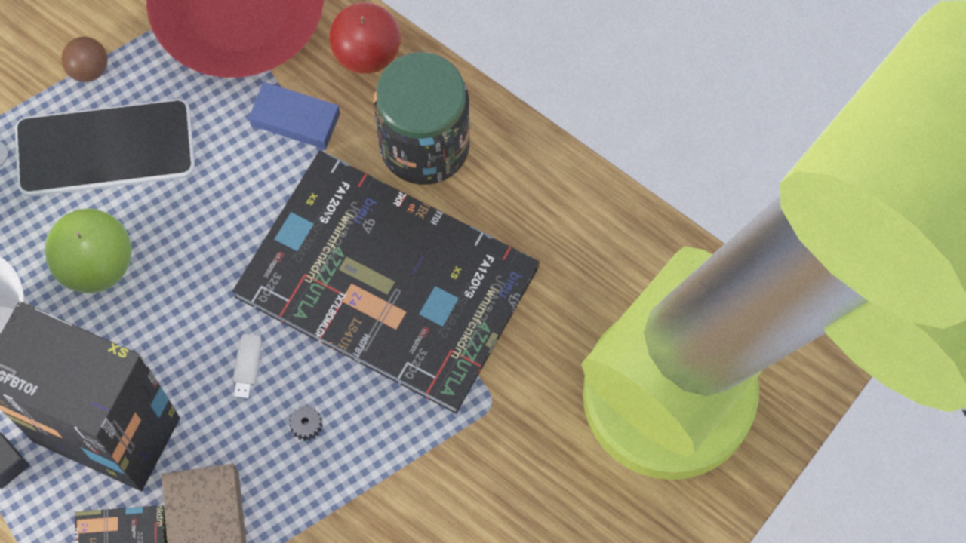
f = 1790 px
The estimated depth of the block at pixel (294, 115) from the camera is 5.1 feet.
The depth of the jar at pixel (423, 118) exceeds that of the spot at pixel (854, 302) by 1.5 feet.
The camera depth at the spot at pixel (949, 327) is 3.2 feet.
The camera sees the ball at pixel (84, 59) at a depth of 5.1 feet.
The image puts the book at pixel (386, 280) at a depth of 4.9 feet.
